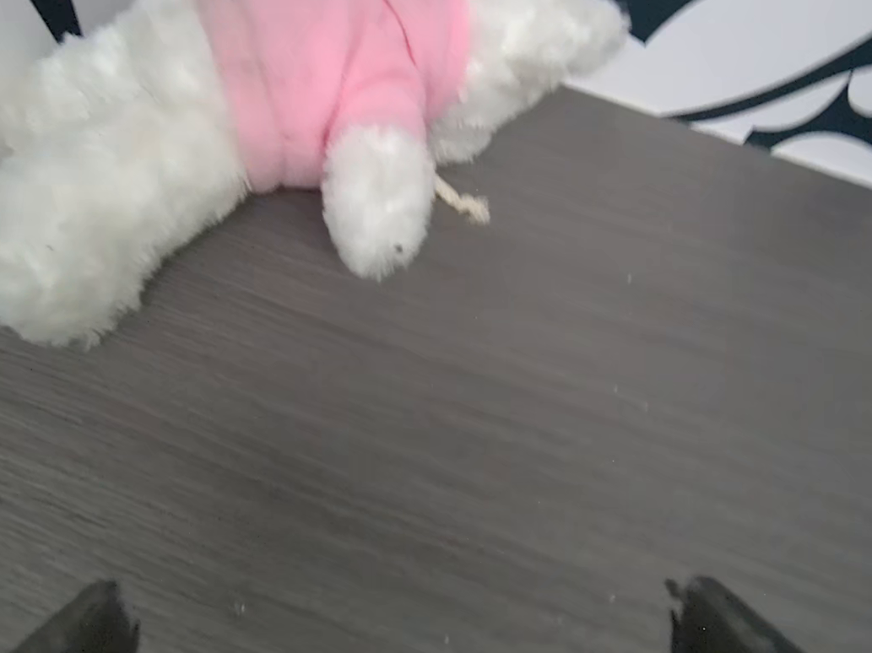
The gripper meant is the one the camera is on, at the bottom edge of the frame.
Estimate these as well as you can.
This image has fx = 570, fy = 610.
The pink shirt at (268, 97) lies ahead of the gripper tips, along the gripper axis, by 181 millimeters.
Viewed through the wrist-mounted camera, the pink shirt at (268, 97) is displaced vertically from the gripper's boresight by 50 millimeters up.
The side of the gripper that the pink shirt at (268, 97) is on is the left.
